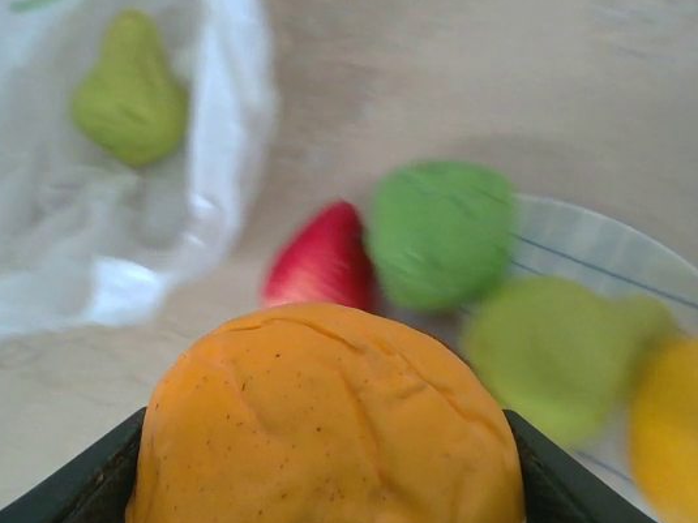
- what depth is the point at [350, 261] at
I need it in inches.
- 9.2 inches.
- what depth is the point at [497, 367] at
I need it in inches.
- 7.6 inches.
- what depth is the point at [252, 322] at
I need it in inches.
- 3.6 inches.
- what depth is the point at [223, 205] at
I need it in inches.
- 9.1 inches.
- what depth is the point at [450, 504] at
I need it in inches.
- 2.9 inches.
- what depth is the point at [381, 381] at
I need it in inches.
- 3.2 inches.
